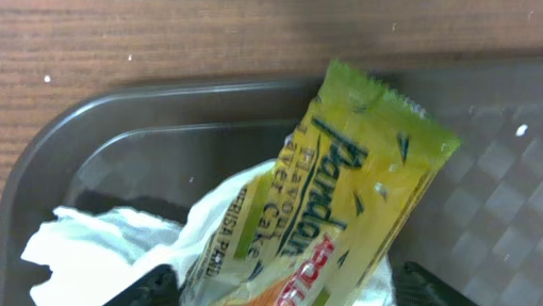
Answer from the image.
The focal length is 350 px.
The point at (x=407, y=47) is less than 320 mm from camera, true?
Yes.
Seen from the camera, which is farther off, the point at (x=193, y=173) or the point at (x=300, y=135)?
point at (x=193, y=173)
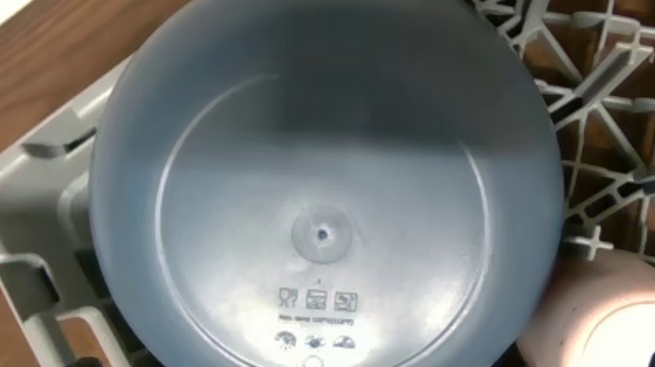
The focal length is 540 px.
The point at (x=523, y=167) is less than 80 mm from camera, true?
No.
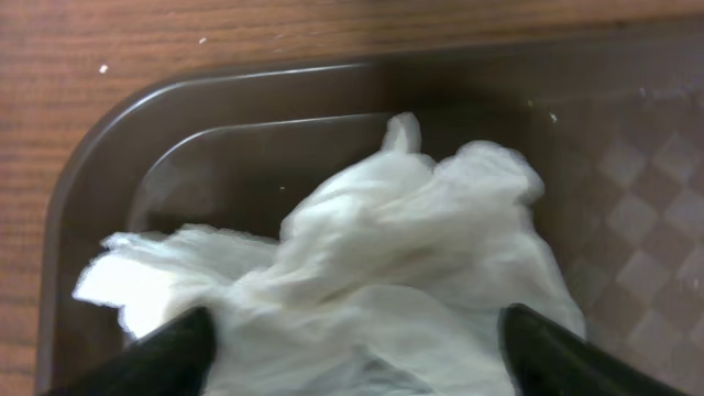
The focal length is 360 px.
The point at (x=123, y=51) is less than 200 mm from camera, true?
Yes.
